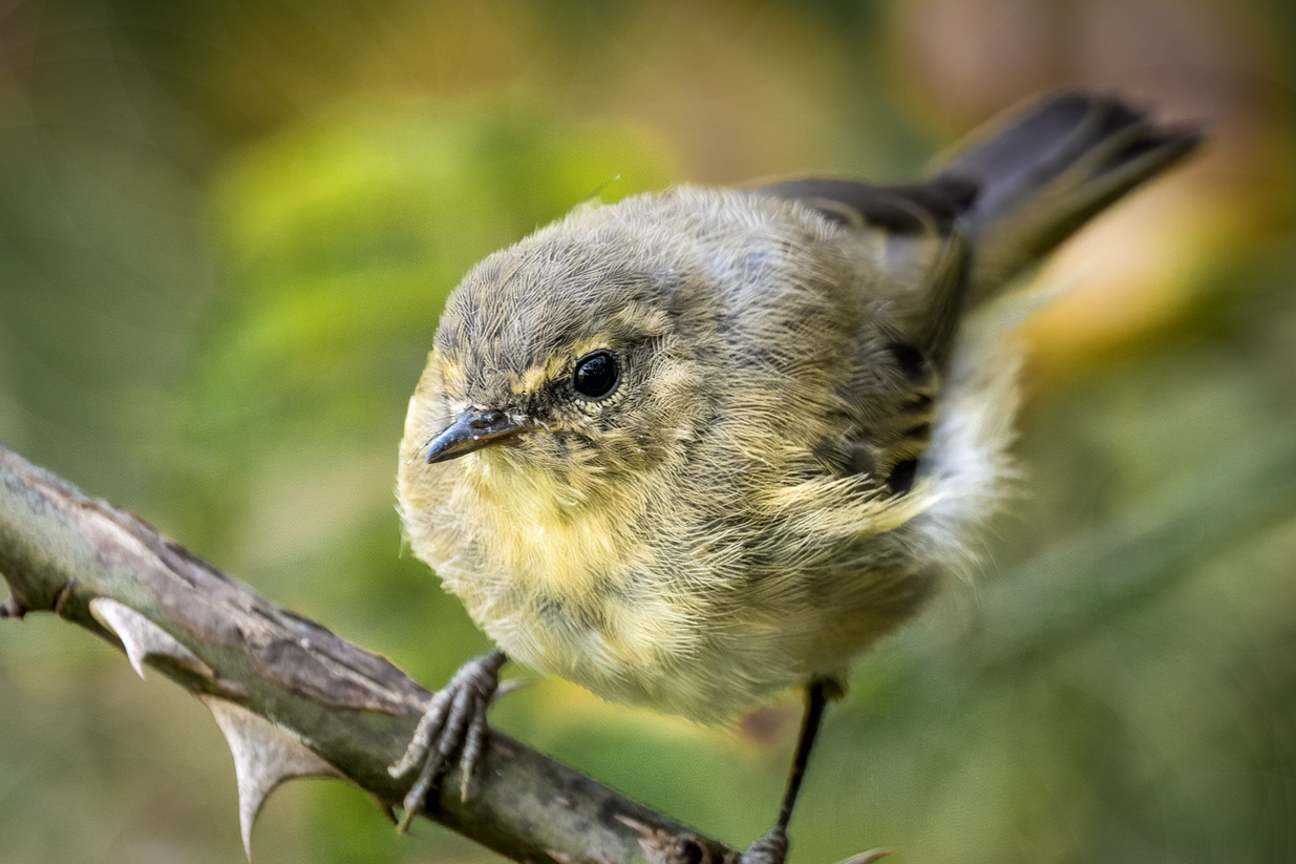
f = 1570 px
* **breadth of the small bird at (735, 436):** 40mm
